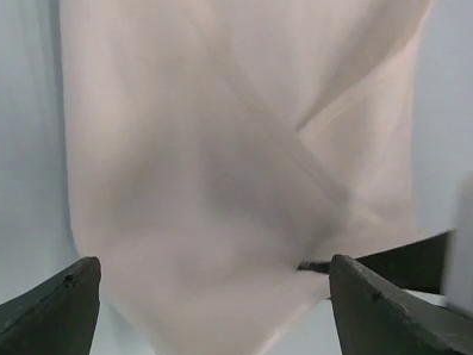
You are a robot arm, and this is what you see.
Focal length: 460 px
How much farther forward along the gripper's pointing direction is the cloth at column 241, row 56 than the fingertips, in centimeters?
Approximately 12.3 cm.
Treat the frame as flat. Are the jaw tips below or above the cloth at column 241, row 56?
Below.
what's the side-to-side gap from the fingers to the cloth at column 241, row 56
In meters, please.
0.014 m right.
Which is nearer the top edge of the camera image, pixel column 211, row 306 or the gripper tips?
The gripper tips.
